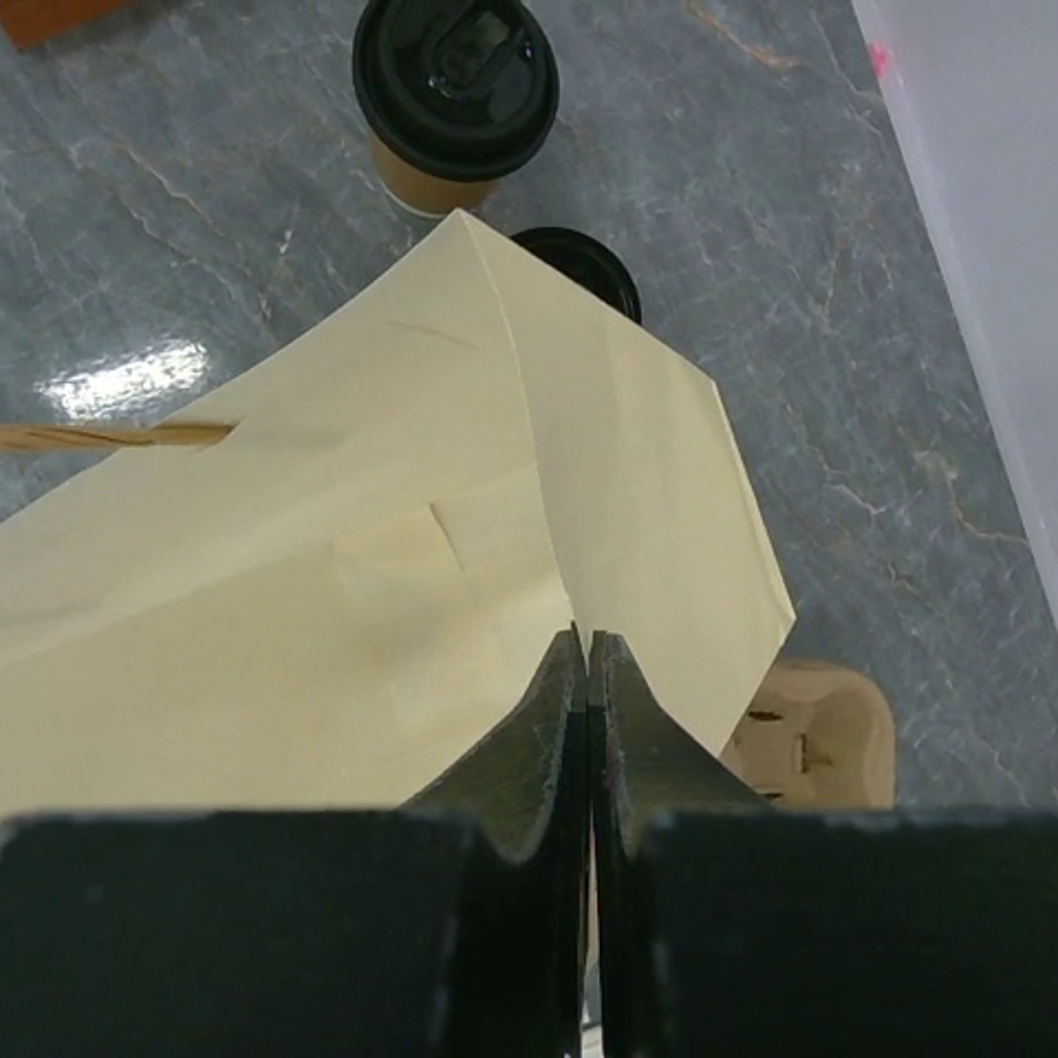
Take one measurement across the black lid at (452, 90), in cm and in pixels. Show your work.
Physical span ≈ 8.5 cm
Edge pixels: (358, 90), (556, 90)
Span in pixels = 556 − 358 = 198 px
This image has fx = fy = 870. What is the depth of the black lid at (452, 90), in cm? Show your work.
Distance = focal length × physical span / span in pixels = 870 × 8.5 / 198 = 37.3 cm
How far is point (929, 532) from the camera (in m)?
0.553
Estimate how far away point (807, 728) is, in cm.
47.4
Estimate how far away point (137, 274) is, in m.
0.411
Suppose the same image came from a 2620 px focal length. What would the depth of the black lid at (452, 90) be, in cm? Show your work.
Distance = focal length × physical span / span in pixels = 2620 × 8.5 / 198 = 112.5 cm
